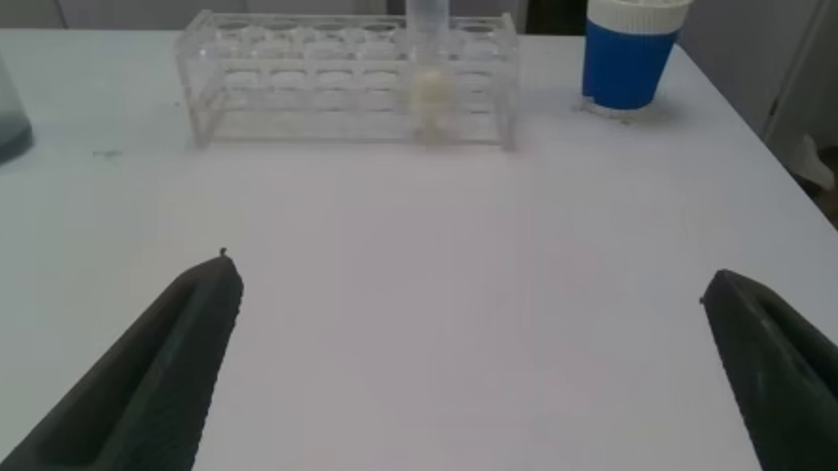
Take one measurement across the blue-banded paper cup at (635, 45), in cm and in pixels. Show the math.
Actual span ≈ 6.1 cm
Edge pixels: (587, 42), (670, 48)
Span in the image = √((670 − 587)² + (48 − 42)²) = 83 px
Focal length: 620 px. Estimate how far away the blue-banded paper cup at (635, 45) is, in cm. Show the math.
Distance = focal length × actual span ÷ span in the image = 620 × 6.1 ÷ 83 = 45.6 cm
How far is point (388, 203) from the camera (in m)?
0.40
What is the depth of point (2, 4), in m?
1.26
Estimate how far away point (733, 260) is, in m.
0.36
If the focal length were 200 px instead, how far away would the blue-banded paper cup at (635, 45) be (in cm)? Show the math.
Distance = focal length × actual span ÷ span in the image = 200 × 6.1 ÷ 83 = 14.7 cm
